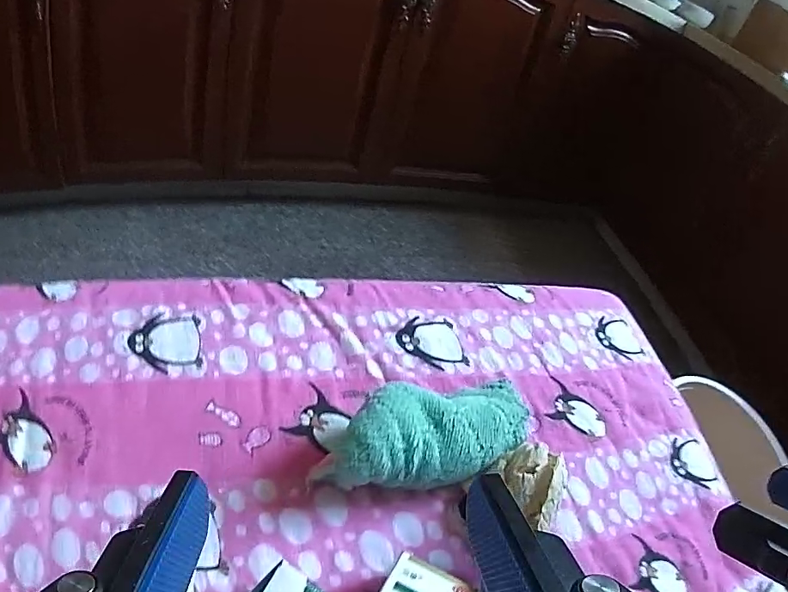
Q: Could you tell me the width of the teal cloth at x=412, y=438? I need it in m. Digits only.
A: 0.059
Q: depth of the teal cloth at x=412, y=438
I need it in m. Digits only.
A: 0.282
